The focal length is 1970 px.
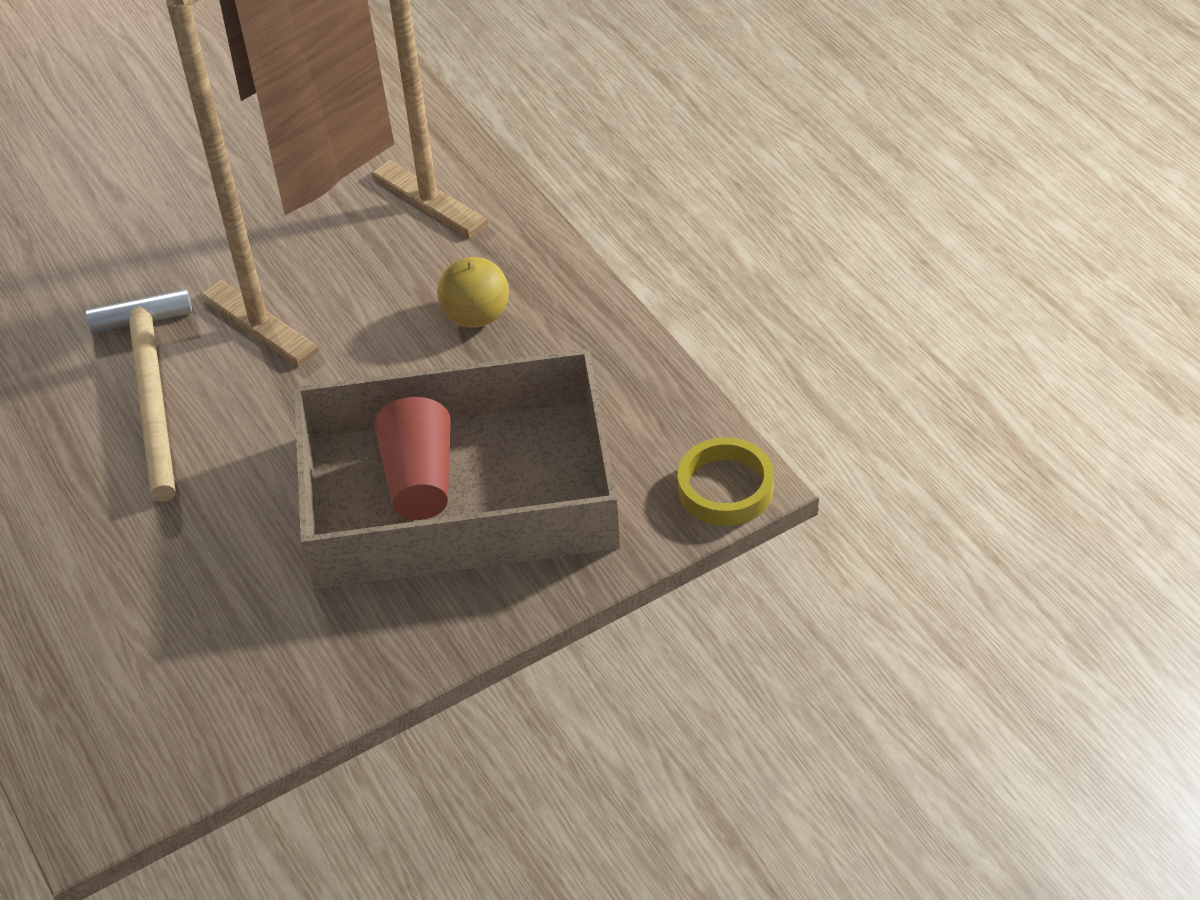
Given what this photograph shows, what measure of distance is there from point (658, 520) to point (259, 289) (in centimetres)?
50.9

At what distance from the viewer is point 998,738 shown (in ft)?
8.260

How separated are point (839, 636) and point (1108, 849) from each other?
446 millimetres

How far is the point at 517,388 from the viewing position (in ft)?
6.602

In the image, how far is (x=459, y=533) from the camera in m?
1.868

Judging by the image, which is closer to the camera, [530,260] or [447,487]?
[447,487]

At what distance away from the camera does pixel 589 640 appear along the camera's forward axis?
8.686 ft

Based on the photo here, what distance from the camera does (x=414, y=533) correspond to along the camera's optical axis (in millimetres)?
1859

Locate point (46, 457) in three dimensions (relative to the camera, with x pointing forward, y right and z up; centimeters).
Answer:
(203.0, -57.2, -0.8)

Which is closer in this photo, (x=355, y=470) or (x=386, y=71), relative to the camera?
(x=355, y=470)

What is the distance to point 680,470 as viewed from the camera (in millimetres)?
1948

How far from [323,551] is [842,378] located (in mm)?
1261

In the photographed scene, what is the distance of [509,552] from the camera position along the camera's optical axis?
1.900 meters

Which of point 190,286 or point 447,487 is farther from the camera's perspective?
point 190,286

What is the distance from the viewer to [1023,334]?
9.774 ft

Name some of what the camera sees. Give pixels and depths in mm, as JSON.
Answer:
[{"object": "cup", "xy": [415, 455], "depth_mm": 1913}]

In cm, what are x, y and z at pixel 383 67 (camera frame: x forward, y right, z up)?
(242.5, -26.7, 47.2)

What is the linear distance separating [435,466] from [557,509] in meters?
0.137
